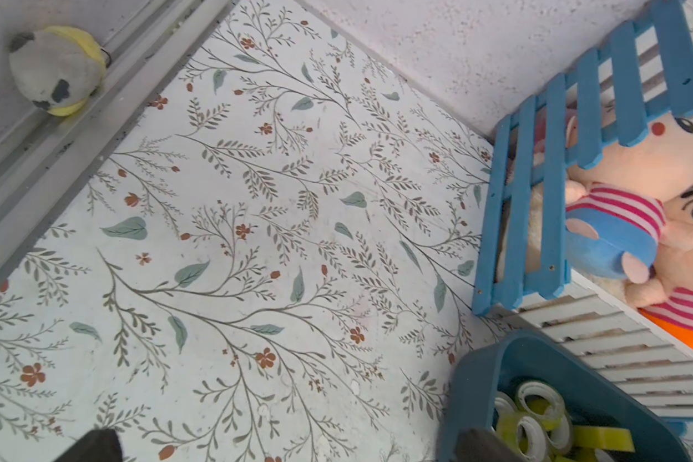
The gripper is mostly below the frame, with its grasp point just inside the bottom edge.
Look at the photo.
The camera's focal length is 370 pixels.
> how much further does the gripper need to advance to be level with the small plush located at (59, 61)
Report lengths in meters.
0.265 meters
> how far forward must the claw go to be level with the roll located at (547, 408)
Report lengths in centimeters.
19.6 centimeters
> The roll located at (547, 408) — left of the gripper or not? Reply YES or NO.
NO
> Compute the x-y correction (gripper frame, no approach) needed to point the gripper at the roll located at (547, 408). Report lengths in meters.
0.249 meters right / 0.222 meters down
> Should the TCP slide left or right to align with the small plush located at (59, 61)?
left
